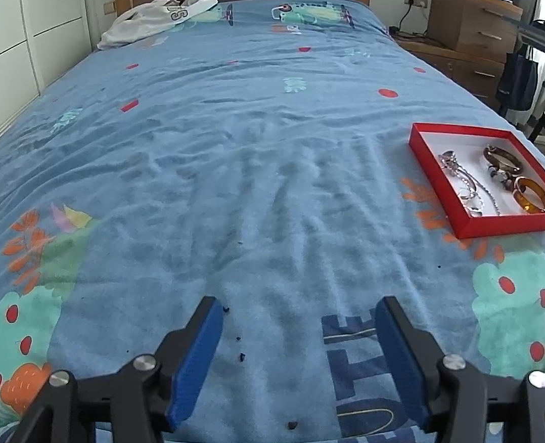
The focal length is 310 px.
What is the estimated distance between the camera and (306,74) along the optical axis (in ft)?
2.21

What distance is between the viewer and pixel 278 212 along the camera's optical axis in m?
0.34

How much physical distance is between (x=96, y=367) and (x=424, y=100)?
2.346 feet

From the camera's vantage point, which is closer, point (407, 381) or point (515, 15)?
point (407, 381)

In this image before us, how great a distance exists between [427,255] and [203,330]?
27.1 cm

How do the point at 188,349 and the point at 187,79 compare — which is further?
the point at 187,79

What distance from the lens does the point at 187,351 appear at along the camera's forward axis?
8.2 centimetres

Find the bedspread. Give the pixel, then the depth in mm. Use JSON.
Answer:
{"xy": [203, 163], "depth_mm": 410}

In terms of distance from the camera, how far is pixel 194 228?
1.104ft

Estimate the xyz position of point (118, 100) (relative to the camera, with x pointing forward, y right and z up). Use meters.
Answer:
(0.605, -0.355, 0.271)

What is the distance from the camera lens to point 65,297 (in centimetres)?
27.6

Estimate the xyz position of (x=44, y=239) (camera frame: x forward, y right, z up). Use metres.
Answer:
(0.329, -0.302, -0.023)

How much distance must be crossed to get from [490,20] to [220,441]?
213.5cm

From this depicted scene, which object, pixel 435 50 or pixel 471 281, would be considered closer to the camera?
pixel 471 281

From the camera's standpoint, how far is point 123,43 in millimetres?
1153

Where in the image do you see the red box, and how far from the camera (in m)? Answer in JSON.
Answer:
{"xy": [511, 226], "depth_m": 0.294}

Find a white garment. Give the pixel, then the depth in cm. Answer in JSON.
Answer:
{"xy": [152, 19], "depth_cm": 119.6}

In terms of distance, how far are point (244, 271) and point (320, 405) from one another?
141 millimetres

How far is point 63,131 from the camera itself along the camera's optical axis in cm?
52.6

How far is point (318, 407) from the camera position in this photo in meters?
0.21
